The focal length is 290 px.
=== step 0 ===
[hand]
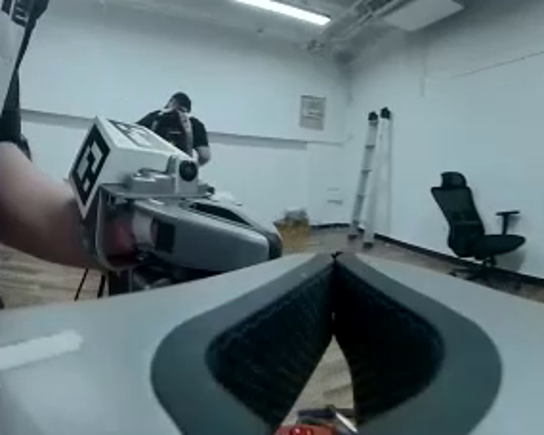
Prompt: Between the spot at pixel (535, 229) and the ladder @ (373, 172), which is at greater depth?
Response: the ladder @ (373, 172)

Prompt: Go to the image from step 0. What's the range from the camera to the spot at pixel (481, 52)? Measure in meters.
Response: about 2.2 meters

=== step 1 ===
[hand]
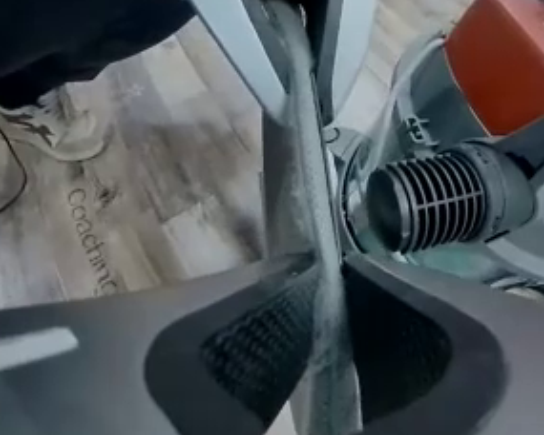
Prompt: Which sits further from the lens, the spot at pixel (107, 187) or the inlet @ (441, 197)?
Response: the spot at pixel (107, 187)

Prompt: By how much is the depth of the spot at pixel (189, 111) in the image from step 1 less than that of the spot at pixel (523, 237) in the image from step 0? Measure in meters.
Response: 1.4 meters

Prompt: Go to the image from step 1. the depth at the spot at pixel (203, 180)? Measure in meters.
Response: about 0.5 meters

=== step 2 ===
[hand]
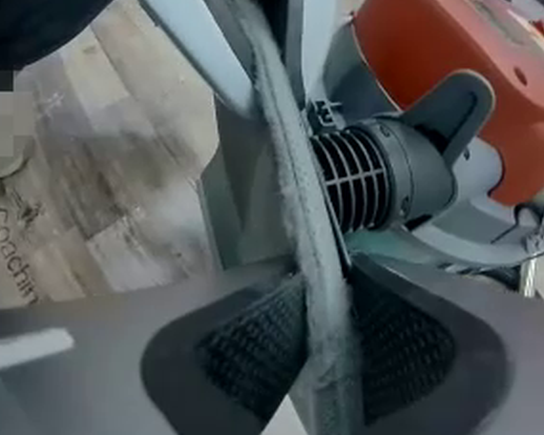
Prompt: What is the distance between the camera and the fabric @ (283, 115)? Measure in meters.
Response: about 0.1 meters

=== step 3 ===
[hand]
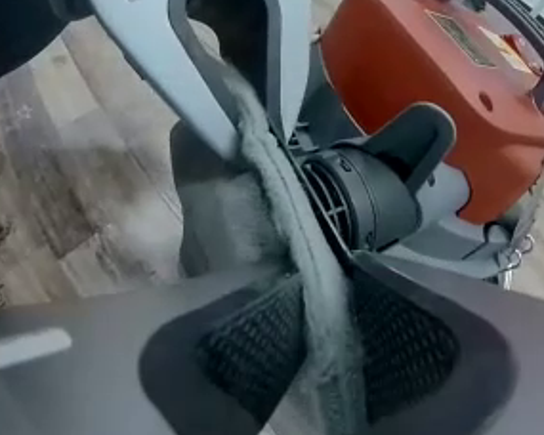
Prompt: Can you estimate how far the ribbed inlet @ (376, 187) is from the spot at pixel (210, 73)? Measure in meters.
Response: about 0.1 meters

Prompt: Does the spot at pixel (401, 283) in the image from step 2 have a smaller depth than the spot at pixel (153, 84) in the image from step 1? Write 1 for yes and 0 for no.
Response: 1

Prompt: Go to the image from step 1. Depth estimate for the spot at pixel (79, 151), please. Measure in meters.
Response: about 0.5 meters

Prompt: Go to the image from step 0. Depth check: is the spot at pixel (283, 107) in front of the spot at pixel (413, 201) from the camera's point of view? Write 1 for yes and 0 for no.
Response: 0

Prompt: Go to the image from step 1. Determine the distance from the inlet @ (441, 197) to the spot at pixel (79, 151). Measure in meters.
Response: about 0.6 meters

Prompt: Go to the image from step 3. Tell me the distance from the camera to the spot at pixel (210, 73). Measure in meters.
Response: about 0.1 meters

